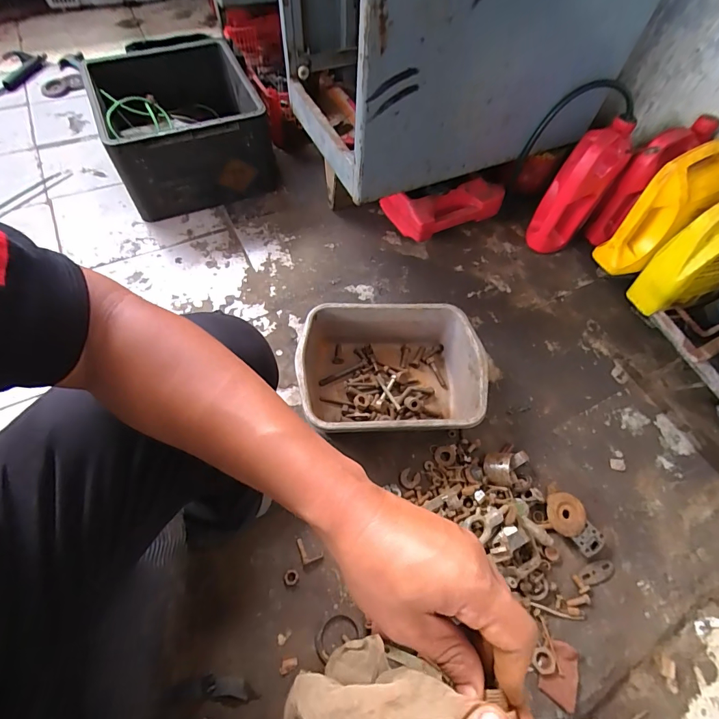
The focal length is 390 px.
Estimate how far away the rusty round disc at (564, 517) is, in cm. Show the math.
Edges: (566, 492), (566, 537)
True size: about 8.2 cm
Size in the image = 537 - 492 = 45 px
Depth = focal length * true size / size in the image = 390 * 8.2 / 45 = 71.1 cm
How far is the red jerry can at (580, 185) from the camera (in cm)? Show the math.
Edges: (627, 121), (532, 250)
True size: about 37.5 cm
Size in the image = sqrt((627 - 532)^2 + (250 - 121)^2) = 160 px
Depth = focal length * true size / size in the image = 390 * 37.5 / 160 = 91.4 cm
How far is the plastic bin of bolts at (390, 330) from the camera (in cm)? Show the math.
Edges: (295, 367), (488, 367)
True size: about 39.1 cm
Size in the image = 488 - 295 = 193 px
Depth = focal length * true size / size in the image = 390 * 39.1 / 193 = 79.0 cm
